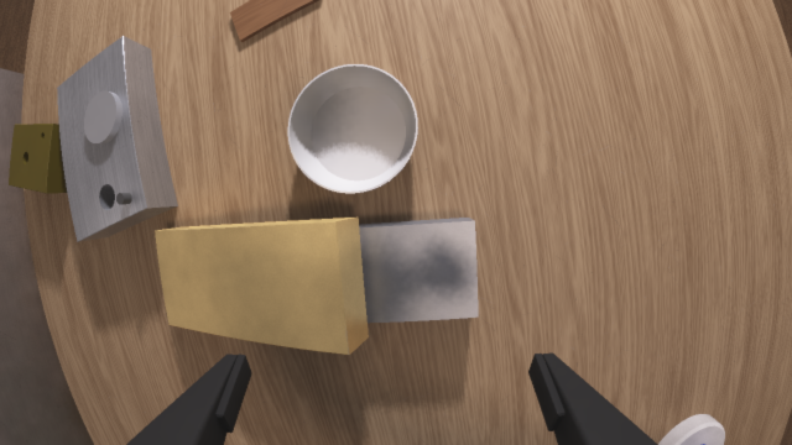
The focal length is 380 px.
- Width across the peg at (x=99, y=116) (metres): 0.04 metres
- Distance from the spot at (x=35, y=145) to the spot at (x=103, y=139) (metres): 0.11 metres
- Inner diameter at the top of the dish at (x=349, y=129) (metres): 0.08 metres
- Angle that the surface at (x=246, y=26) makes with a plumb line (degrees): 89°
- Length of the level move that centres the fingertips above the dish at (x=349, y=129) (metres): 0.10 metres
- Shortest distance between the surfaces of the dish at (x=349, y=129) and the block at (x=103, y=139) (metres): 0.11 metres
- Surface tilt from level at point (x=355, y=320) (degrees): 76°
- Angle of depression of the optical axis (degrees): 84°
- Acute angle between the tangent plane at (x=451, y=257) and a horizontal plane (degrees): 0°
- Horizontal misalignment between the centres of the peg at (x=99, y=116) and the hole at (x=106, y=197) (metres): 0.06 metres
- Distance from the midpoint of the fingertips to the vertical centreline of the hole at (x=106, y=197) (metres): 0.23 metres
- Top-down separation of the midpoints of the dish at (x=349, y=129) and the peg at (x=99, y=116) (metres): 0.20 metres
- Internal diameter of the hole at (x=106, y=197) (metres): 0.02 metres
